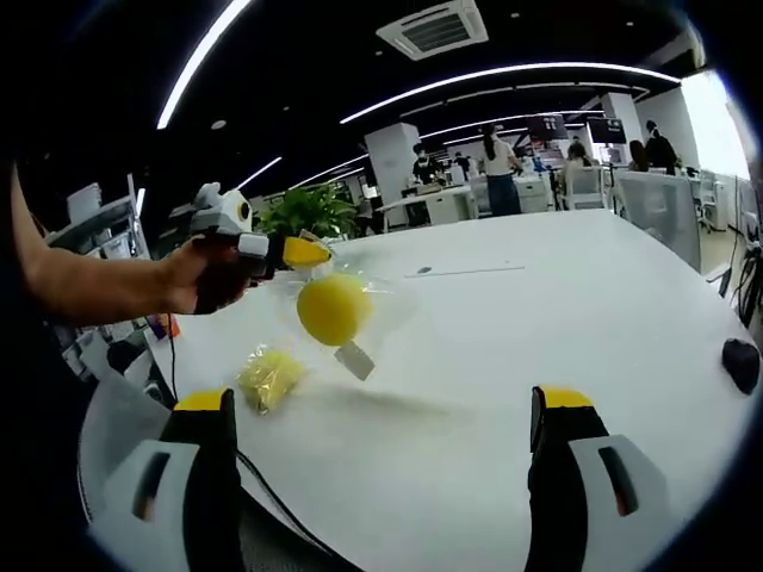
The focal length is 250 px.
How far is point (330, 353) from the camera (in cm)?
40.8
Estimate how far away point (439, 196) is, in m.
3.095
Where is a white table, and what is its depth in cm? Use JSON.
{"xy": [560, 310], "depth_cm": 32.1}
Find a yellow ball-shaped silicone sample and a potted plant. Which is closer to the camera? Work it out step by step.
Yellow ball-shaped silicone sample: at (333, 308), depth: about 25.2 cm
Potted plant: at (312, 209), depth: about 81.3 cm
Comparison: 25.2 < 81.3
Closer to the camera: yellow ball-shaped silicone sample
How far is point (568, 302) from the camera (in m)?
0.330
